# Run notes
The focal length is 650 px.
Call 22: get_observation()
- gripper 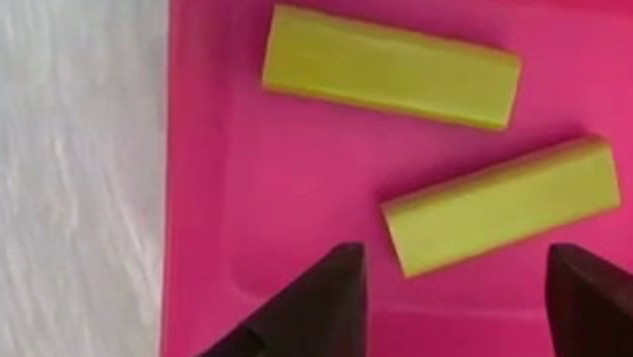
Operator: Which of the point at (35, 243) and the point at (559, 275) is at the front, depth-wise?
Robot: The point at (559, 275)
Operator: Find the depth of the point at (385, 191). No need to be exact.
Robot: Approx. 218 millimeters
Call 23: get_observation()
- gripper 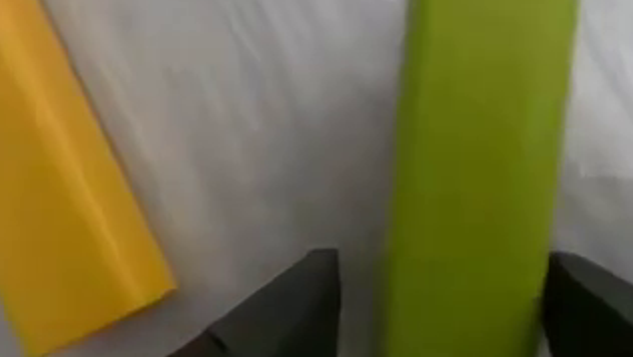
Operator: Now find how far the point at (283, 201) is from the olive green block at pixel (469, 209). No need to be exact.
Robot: Approx. 29 millimeters
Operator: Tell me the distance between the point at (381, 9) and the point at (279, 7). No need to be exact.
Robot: Approx. 15 millimeters
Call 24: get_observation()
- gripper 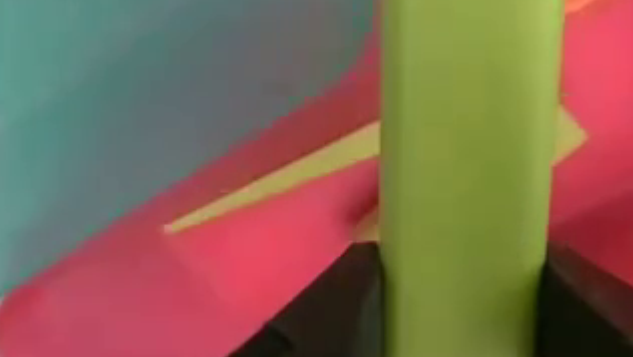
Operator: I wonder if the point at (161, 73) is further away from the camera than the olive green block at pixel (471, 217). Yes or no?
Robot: Yes
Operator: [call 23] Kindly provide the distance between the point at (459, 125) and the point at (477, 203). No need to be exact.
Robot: Approx. 10 millimeters
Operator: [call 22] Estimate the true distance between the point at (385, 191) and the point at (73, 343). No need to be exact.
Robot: Approx. 118 millimeters
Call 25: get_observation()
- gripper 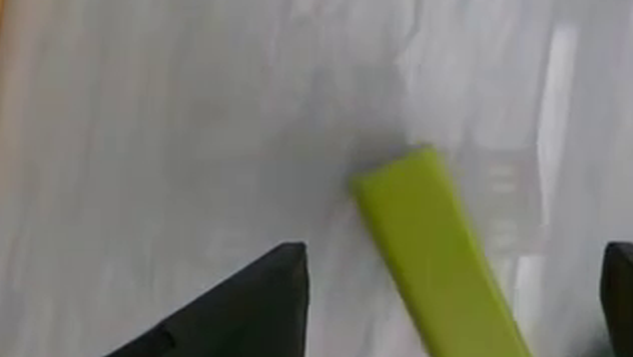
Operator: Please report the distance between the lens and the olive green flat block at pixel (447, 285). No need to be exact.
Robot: Approx. 169 millimeters
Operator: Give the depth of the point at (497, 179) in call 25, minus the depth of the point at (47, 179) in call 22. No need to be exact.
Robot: -37 millimeters
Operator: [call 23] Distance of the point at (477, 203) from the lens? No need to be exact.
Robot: Approx. 80 millimeters
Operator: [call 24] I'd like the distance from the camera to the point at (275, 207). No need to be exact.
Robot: Approx. 208 millimeters
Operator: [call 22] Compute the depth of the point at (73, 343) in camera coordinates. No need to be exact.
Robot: Approx. 232 millimeters
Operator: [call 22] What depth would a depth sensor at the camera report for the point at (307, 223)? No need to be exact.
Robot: Approx. 220 millimeters
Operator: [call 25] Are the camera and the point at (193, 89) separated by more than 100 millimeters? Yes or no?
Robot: Yes
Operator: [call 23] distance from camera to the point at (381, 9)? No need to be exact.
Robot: Approx. 92 millimeters
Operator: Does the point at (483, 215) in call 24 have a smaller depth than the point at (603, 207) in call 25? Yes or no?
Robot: Yes
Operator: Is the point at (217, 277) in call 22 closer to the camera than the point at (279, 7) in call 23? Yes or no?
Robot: No
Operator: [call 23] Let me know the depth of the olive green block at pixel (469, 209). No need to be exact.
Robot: Approx. 80 millimeters
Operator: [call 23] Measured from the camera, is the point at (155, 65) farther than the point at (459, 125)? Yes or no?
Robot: Yes
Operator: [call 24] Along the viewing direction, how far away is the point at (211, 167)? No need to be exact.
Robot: Approx. 196 millimeters
